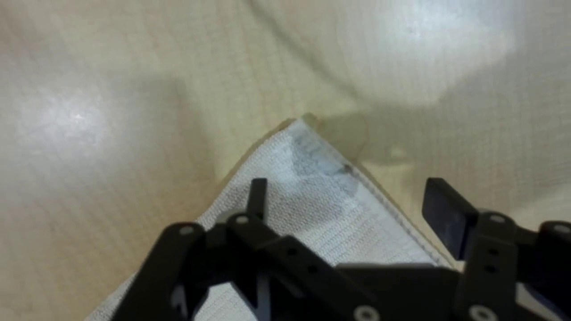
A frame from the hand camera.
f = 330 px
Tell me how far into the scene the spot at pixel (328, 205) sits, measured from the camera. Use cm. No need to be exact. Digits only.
22
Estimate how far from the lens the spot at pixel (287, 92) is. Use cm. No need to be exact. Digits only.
20
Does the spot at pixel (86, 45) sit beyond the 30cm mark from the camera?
nope
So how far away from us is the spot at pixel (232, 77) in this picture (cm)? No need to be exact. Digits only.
20
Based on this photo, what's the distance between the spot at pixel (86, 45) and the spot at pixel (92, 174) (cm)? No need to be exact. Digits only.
8
